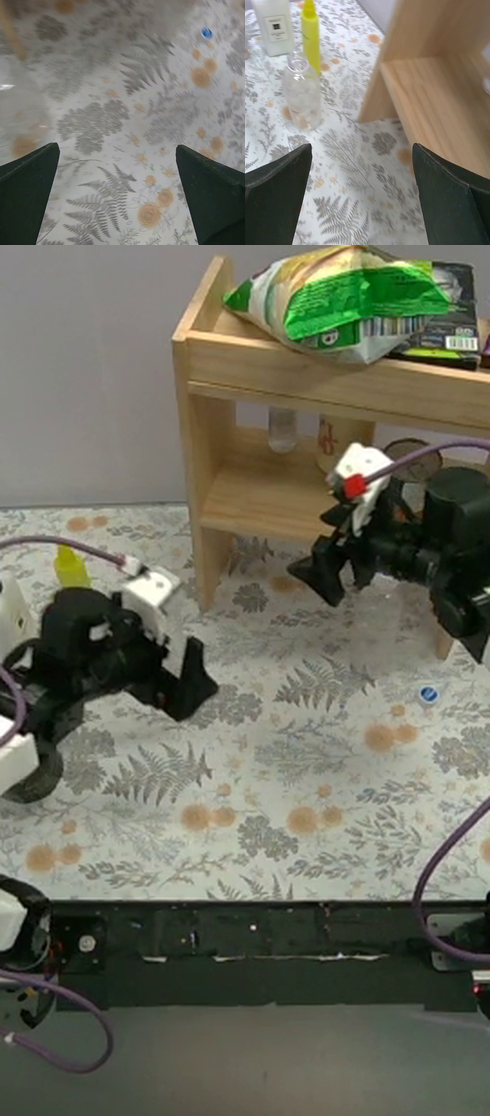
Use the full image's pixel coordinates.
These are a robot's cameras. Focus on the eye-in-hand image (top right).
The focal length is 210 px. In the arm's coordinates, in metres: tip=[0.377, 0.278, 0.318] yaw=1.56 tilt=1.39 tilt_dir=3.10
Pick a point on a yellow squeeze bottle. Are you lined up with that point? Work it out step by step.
Yellow squeeze bottle: at (310, 31)
Going straight down, the gripper lands at: (335, 204)
Offset right in the picture ≈ -0.083 m
Offset up in the picture ≈ 0.303 m
Picture right, in the arm's axes = (cos(yaw), sin(yaw)) = (cos(1.56), sin(1.56)) = (0.011, 1.000)
Picture up, in the arm's axes = (-sin(yaw), cos(yaw)) = (-1.000, 0.011)
Move = offset right · picture right + offset up · picture up = -0.083 · (0.011, 1.000) + 0.303 · (-1.000, 0.011) = (-0.304, -0.080) m
New position = tip + move = (0.377, 0.278) + (-0.304, -0.080) = (0.073, 0.198) m
Distance to move = √((-0.304)² + (-0.080)²) = 0.314 m
Lined up (within 0.02 m)? 0.314 ≥ 0.02, so no
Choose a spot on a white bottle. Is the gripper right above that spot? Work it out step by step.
White bottle: at (272, 23)
Going straight down, the gripper lands at: (335, 204)
Offset right in the picture ≈ -0.178 m
Offset up in the picture ≈ 0.362 m
Picture right, in the arm's axes = (cos(yaw), sin(yaw)) = (cos(1.56), sin(1.56)) = (0.011, 1.000)
Picture up, in the arm's axes = (-sin(yaw), cos(yaw)) = (-1.000, 0.011)
Move = offset right · picture right + offset up · picture up = -0.178 · (0.011, 1.000) + 0.362 · (-1.000, 0.011) = (-0.364, -0.174) m
New position = tip + move = (0.377, 0.278) + (-0.364, -0.174) = (0.013, 0.104) m
Distance to move = √((-0.364)² + (-0.174)²) = 0.403 m
Lined up (within 0.02 m)? 0.403 ≥ 0.02, so no
